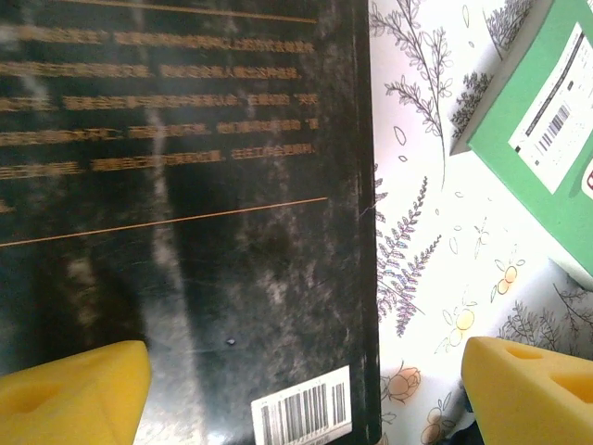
Input: To center the gripper's aim on the book @ (188, 197), which vertical direction in the camera picture?
Output: Up
Input: Robot, how far forward along the gripper's pointing direction is the book @ (188, 197) from your fingertips? Roughly is fine.
Output: Approximately 1 in
Input: In the photo, does the book @ (188, 197) appear to the left of the hand? True or false?
Output: True
